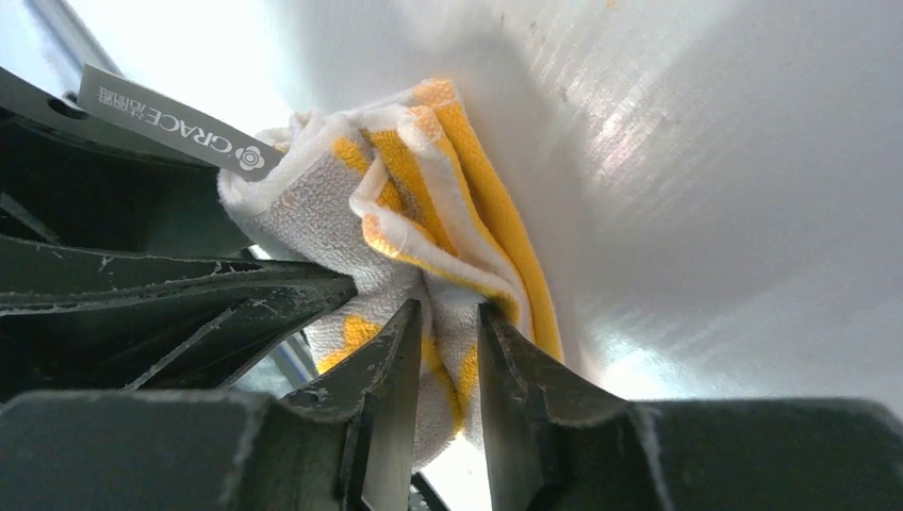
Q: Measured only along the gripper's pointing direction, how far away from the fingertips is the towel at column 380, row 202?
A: roughly 1.3 cm
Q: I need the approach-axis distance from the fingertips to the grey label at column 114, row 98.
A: roughly 3.6 cm
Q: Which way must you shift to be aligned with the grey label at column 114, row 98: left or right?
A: left
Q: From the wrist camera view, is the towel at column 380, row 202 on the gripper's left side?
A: yes
